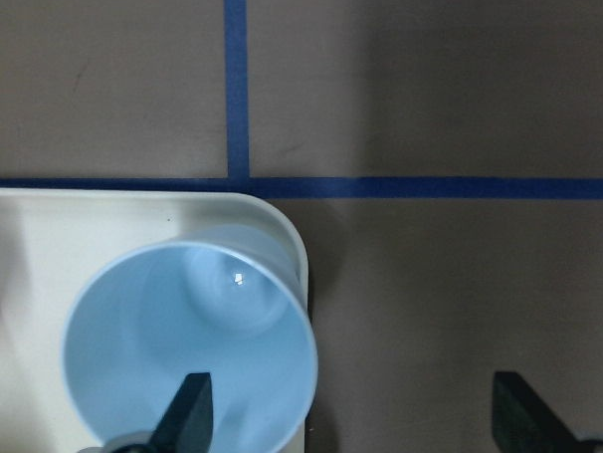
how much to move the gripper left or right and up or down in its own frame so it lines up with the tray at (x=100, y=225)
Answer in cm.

Move the gripper 11.4 cm left and 4.7 cm up.

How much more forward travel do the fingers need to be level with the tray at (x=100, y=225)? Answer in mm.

Something like 57 mm.

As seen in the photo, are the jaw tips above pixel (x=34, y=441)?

Yes.

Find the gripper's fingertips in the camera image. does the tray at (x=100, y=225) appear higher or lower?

The tray at (x=100, y=225) is higher in the camera image.

